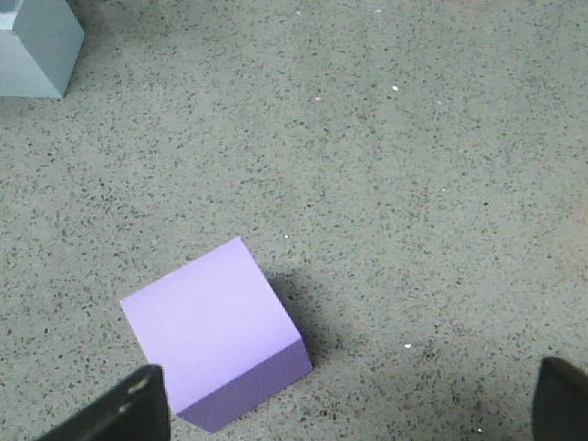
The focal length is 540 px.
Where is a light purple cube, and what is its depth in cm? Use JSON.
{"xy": [210, 321], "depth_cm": 24.3}
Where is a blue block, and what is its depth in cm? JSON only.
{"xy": [40, 30], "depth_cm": 34.6}
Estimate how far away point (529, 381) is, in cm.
28.8
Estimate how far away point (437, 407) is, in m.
0.283
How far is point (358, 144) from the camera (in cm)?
35.4
